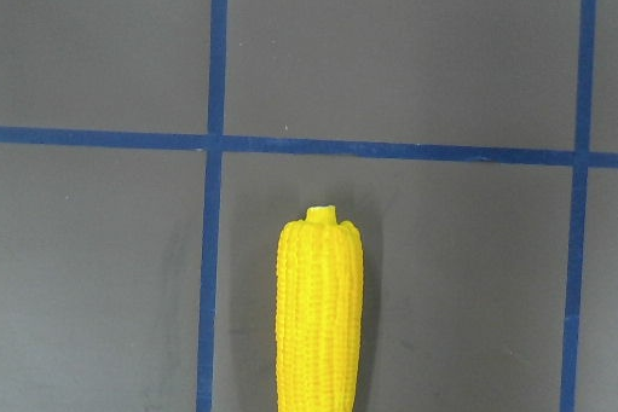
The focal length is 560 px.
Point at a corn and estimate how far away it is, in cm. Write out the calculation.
Position in the image: (319, 266)
Opposite edges: (276, 363), (357, 363)
Apparent size = 357 - 276 = 81 px
True size ≈ 4.7 cm
Depth = focal length × true size / apparent size = 560 × 4.7 / 81 = 32.5 cm
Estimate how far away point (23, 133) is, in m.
0.349
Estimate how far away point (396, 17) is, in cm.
35.3
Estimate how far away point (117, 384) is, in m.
0.360
